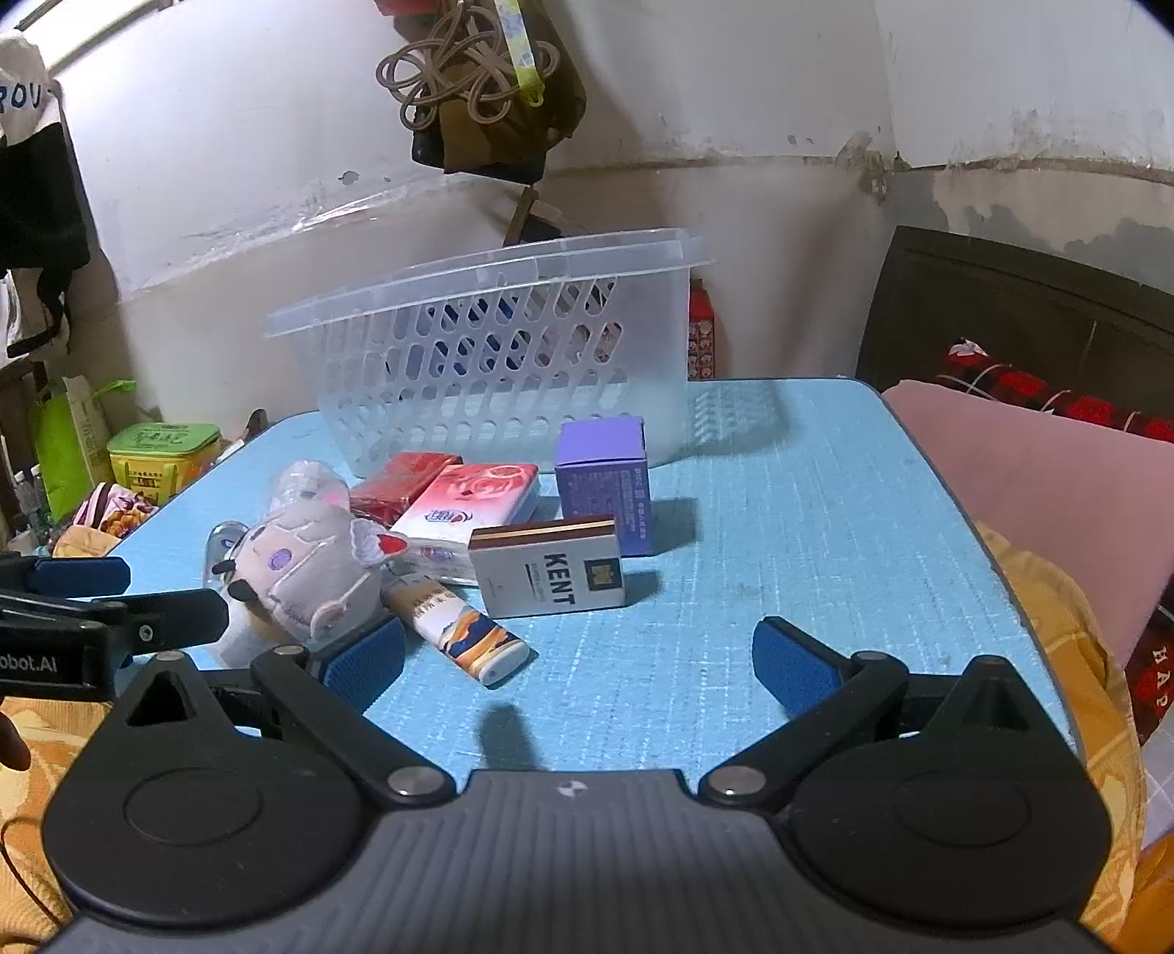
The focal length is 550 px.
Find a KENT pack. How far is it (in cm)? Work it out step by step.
Pixel: (547, 573)
Edges: (476, 576), (620, 560)
Size in the image = sqrt((620 - 476)^2 + (576 - 560)^2) = 145 px
Actual size ≈ 5.5 cm
Distance = focal length * actual size / size in the image = 550 * 5.5 / 145 = 20.9 cm
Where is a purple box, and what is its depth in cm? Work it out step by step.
Pixel: (604, 483)
Edges: (558, 492), (649, 483)
Size in the image = sqrt((649 - 558)^2 + (492 - 483)^2) = 91 px
Actual size ≈ 3.7 cm
Distance = focal length * actual size / size in the image = 550 * 3.7 / 91 = 22.4 cm
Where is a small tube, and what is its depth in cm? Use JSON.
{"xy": [461, 630], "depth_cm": 19.6}
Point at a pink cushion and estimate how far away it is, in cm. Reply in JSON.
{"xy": [1041, 483], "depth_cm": 49.3}
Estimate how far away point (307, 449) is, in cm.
43.8
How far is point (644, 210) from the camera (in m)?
0.97
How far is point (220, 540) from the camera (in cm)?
23.6
